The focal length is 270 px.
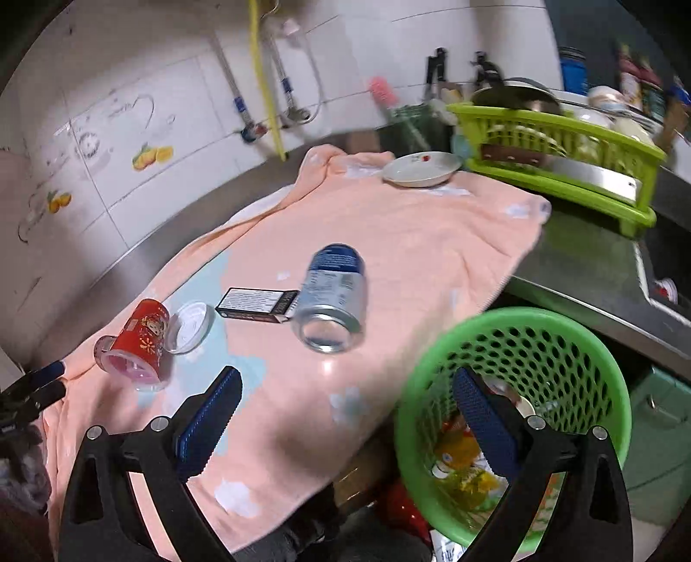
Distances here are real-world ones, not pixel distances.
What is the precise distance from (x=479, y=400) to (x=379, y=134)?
0.693 metres

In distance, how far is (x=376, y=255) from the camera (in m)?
0.366

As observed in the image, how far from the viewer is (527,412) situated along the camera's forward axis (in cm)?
31.8

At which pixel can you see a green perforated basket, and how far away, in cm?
[514,346], 30.0 cm

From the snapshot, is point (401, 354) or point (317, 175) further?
point (317, 175)

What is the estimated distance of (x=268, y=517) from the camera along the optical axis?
0.568 feet

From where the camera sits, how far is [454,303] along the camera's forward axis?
0.301 meters

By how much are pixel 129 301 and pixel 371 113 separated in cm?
76.8

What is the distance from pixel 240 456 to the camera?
0.654 ft

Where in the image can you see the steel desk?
[583, 268]

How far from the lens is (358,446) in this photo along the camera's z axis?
0.748 ft

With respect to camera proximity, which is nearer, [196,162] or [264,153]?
[196,162]

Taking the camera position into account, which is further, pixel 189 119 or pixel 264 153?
pixel 264 153

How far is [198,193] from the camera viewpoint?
0.529 m

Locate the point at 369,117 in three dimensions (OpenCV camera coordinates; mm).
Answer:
(69, -481, 609)

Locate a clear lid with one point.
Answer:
[192, 327]

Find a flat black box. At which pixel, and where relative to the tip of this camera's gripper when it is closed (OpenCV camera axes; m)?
(259, 305), offset (-0.108, -0.022, 0.194)

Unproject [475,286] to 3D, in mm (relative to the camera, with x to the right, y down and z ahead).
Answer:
(164, -9, 304)

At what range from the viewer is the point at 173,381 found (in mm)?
288

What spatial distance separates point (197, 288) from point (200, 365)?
202 millimetres

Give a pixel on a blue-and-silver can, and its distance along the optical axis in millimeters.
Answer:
(333, 298), 235 millimeters

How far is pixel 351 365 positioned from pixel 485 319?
17.0 cm
